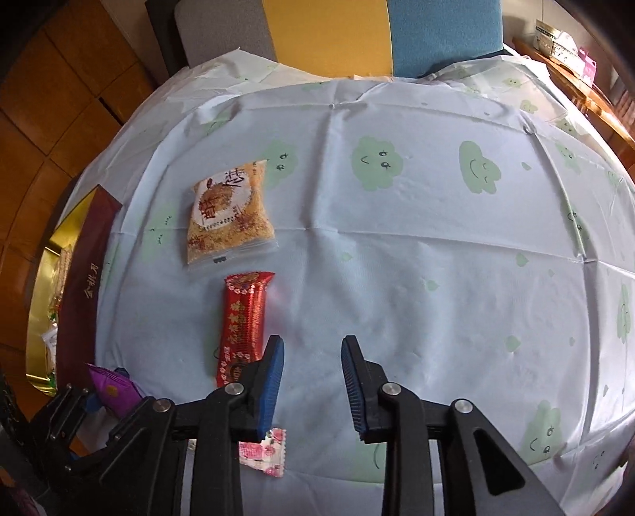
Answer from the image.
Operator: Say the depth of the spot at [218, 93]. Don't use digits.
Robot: fourteen inches
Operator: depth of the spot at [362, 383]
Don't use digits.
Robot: three inches
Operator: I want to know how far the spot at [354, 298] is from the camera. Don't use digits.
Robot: six inches
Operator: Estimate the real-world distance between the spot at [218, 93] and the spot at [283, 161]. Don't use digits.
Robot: thirteen inches
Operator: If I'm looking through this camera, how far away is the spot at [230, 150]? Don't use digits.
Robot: nine inches
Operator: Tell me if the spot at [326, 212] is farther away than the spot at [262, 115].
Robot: no
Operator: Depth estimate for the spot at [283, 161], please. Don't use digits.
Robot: eight inches
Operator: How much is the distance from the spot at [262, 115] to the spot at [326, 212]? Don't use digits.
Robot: seven inches
